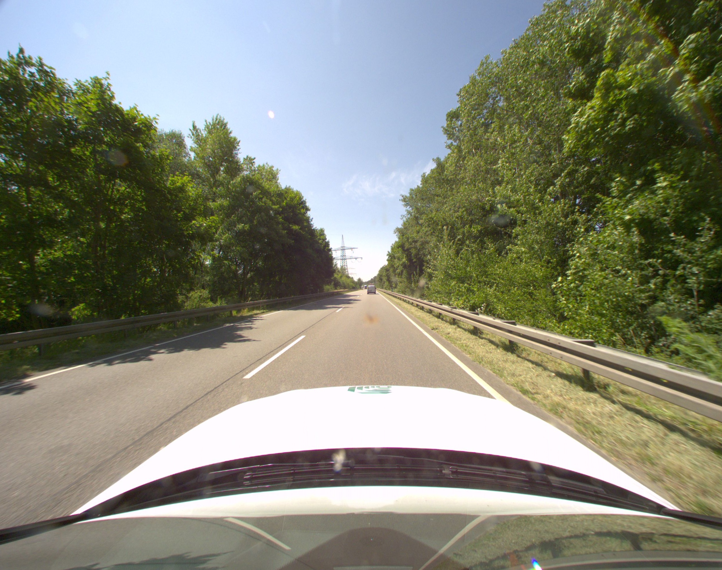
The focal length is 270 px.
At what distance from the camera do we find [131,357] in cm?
611

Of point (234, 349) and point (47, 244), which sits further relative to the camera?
point (47, 244)

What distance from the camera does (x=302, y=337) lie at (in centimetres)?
823

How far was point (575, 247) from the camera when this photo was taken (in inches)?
302

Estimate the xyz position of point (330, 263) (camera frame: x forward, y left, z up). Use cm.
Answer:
(4598, 609, 330)

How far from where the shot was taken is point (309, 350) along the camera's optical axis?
640 centimetres

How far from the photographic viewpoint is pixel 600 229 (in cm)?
767

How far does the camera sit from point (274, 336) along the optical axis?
8.61 metres

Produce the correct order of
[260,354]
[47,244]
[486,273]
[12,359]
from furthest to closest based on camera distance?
[486,273] > [47,244] > [12,359] > [260,354]

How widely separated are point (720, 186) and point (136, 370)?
12.5 meters

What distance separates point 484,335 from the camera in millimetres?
7236

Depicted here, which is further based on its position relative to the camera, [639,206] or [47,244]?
[47,244]

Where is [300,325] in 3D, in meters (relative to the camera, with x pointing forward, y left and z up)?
(10.90, 2.65, -1.68)

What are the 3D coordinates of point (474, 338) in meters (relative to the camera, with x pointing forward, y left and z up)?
(7.06, -2.83, -1.42)

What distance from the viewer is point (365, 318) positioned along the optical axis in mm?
12747

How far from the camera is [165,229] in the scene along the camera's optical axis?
1149 cm

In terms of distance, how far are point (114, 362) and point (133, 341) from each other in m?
2.43

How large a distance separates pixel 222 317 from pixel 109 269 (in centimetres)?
550

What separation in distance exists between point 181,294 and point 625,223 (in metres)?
18.0

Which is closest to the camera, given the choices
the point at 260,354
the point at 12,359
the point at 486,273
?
the point at 260,354

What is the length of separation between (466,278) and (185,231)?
14.0 metres

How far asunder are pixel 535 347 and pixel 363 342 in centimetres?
417

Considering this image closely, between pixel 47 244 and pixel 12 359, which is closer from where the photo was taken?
pixel 12 359
